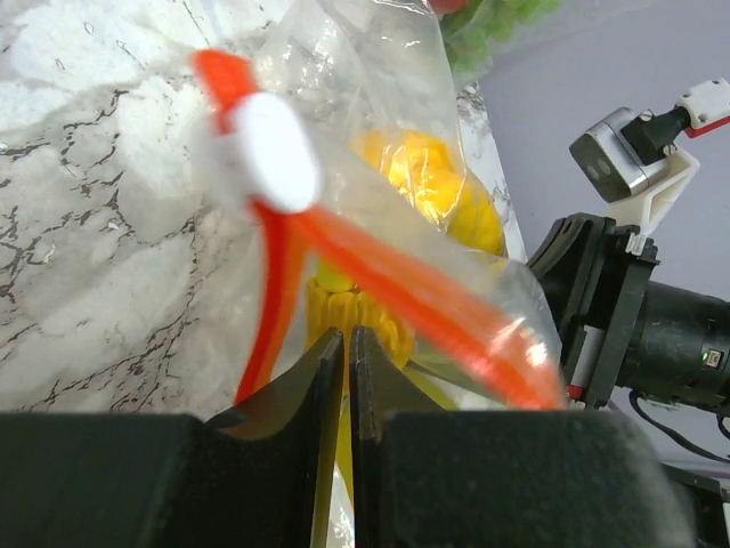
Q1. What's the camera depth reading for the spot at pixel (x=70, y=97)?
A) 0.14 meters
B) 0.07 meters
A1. A

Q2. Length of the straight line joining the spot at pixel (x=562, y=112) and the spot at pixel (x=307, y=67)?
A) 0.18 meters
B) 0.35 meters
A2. B

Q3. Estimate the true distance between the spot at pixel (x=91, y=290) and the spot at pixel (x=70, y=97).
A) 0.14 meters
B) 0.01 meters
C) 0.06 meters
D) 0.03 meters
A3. C

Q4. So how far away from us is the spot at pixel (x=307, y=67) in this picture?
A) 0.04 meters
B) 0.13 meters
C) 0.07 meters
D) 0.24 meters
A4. D

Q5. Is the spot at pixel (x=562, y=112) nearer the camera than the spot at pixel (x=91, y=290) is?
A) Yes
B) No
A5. B

